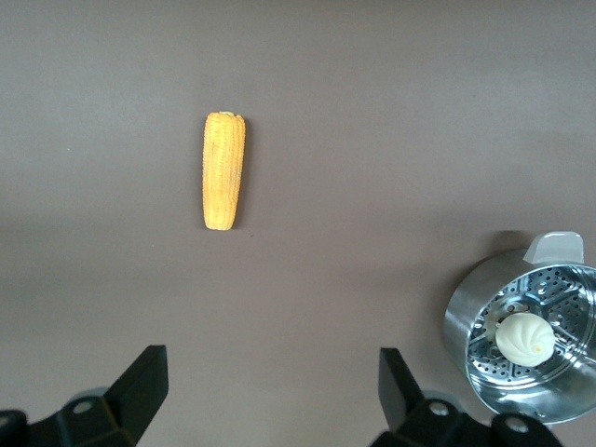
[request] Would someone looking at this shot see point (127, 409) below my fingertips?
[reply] Yes.
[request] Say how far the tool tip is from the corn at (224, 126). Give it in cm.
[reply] 35.3cm.
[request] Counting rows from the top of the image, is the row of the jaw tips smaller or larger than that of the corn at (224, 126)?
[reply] Larger.
